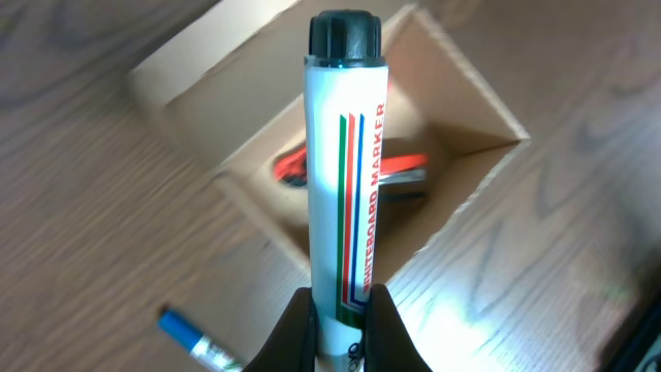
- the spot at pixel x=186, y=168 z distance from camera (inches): 12.3
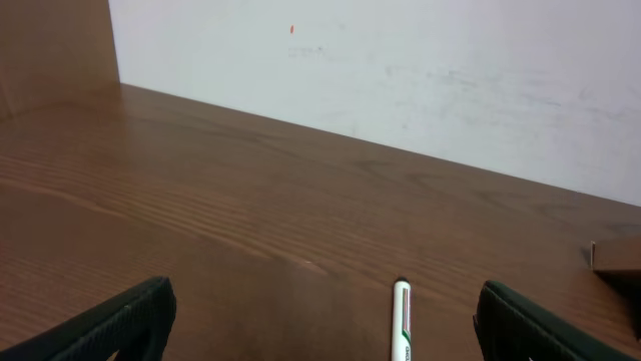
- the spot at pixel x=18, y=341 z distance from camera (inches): 8.8
